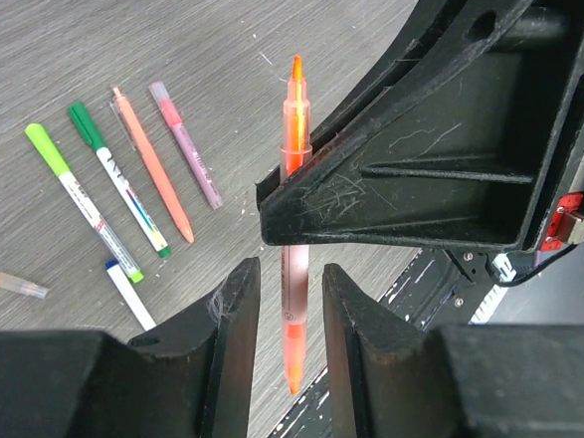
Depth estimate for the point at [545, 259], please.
I'd estimate 51 cm.

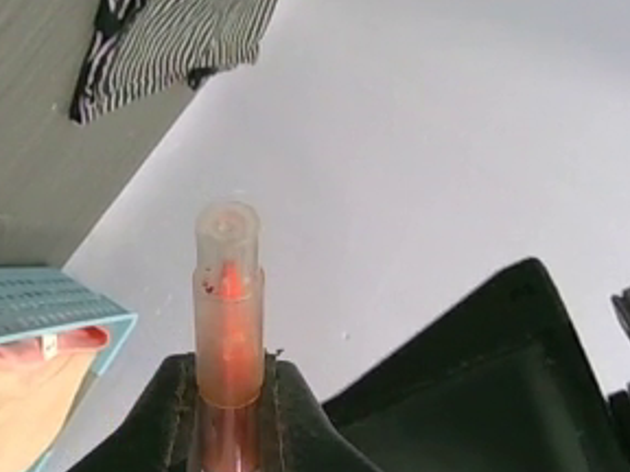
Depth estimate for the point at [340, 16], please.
I'd estimate 83 cm.

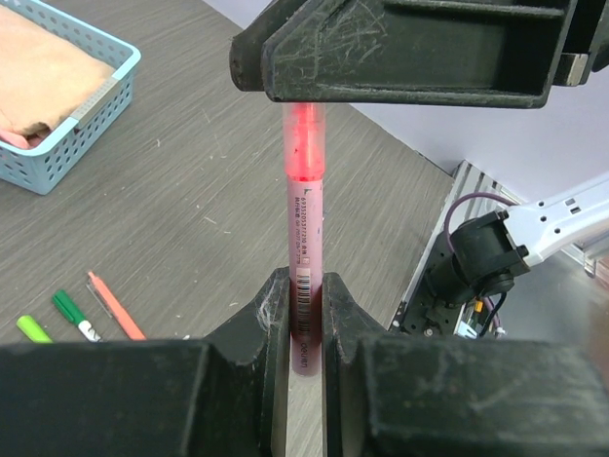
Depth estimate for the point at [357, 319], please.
I'd estimate 9 cm.

